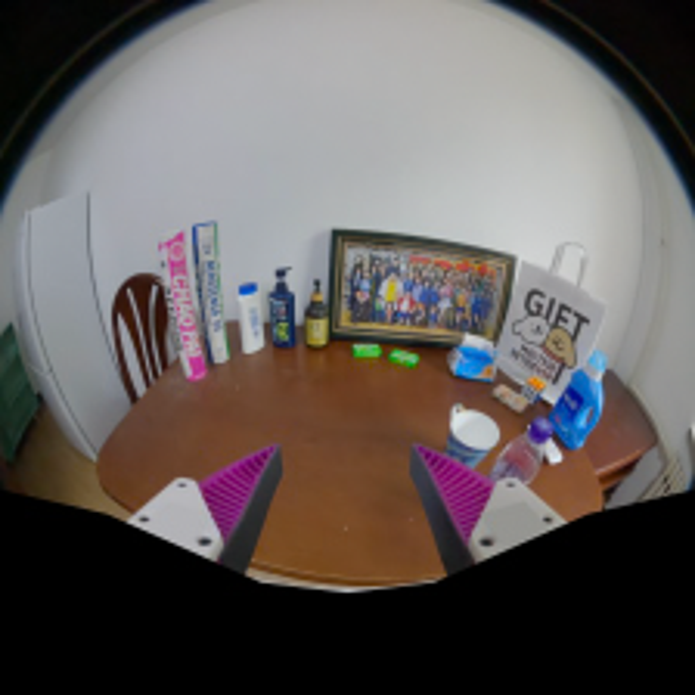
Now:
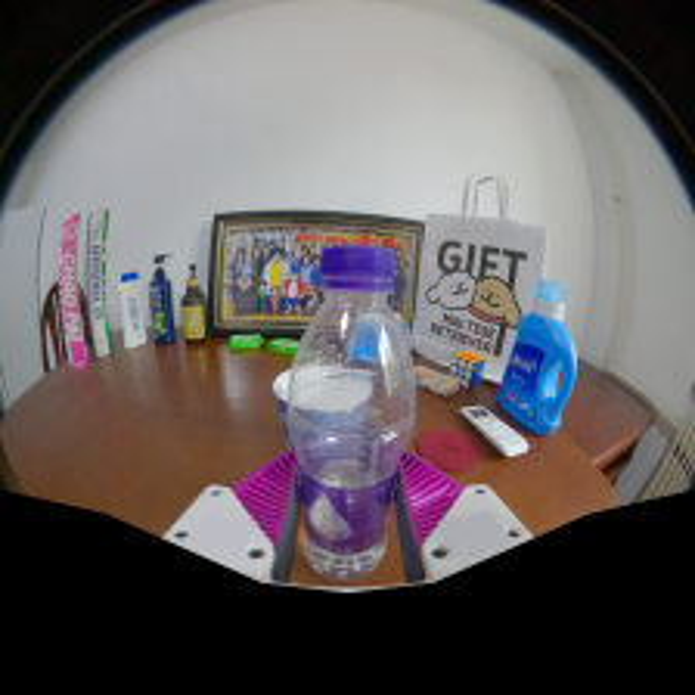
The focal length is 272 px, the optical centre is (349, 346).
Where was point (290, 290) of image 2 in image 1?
[402, 305]
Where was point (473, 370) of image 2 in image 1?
[537, 394]
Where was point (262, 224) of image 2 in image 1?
[377, 244]
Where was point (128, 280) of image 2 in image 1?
[247, 293]
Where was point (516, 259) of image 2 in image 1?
[581, 321]
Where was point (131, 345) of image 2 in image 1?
[250, 351]
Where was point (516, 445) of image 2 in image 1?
[555, 455]
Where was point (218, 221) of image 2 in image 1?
[336, 237]
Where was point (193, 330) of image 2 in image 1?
[317, 338]
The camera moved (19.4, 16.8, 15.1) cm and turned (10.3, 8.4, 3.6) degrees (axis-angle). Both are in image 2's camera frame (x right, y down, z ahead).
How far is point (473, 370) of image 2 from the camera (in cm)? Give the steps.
In image 1: (537, 394)
Lens distortion: too large to triangulate
Depth by eye: about 49.4 cm
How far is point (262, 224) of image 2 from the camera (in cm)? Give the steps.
In image 1: (377, 244)
Lens distortion: too large to triangulate
Depth by eye: about 66.4 cm
